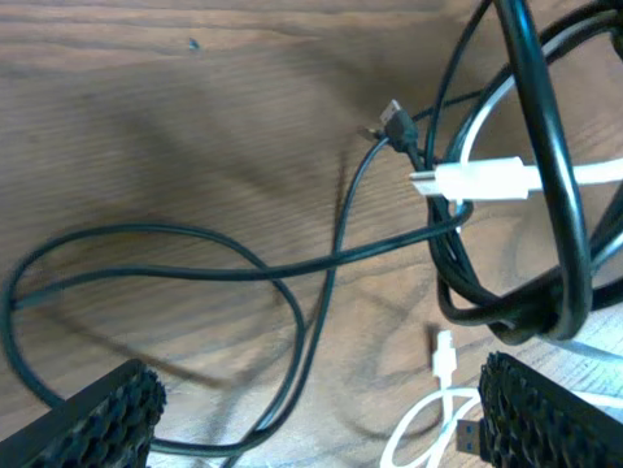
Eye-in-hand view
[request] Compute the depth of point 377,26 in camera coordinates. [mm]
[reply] 332 millimeters
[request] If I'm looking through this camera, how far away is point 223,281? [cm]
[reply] 24 centimeters
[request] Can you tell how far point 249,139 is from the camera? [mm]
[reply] 266 millimeters
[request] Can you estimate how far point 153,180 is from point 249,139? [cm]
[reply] 6 centimeters
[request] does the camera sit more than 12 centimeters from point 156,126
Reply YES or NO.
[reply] YES
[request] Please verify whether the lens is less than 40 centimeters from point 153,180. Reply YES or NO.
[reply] YES
